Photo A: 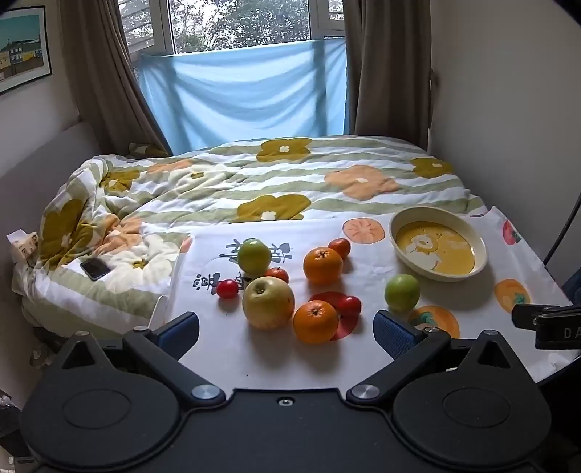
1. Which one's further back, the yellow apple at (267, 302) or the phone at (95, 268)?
the phone
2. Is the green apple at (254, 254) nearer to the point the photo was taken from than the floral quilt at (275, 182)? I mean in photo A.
yep
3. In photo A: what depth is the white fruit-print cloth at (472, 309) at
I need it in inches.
approx. 13.8 inches
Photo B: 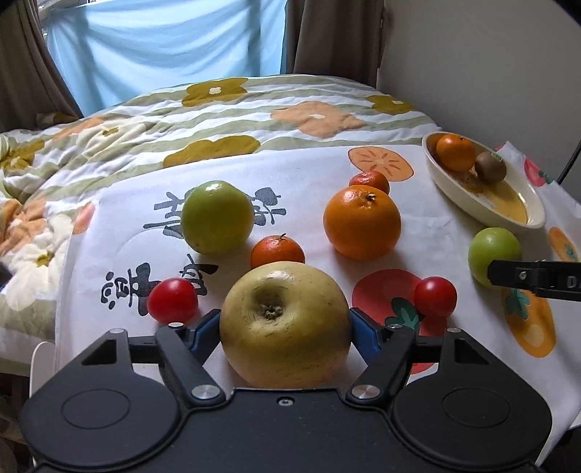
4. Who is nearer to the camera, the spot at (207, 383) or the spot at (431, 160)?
the spot at (207, 383)
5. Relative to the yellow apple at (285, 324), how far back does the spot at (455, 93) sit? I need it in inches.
approx. 28.4 inches
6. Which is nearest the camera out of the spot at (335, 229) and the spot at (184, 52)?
the spot at (335, 229)
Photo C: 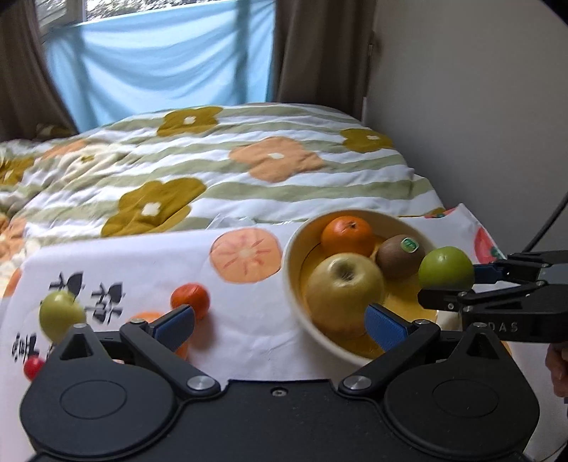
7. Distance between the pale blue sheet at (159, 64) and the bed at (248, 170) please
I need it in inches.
approx. 39.4 inches
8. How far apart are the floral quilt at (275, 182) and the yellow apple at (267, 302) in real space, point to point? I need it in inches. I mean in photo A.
approx. 31.8 inches
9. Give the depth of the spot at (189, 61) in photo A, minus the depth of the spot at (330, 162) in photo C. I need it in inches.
18.6 inches
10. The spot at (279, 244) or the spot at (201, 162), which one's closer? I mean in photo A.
the spot at (279, 244)
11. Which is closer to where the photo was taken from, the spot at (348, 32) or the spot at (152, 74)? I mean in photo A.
the spot at (348, 32)
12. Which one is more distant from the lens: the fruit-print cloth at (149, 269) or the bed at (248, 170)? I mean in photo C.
the bed
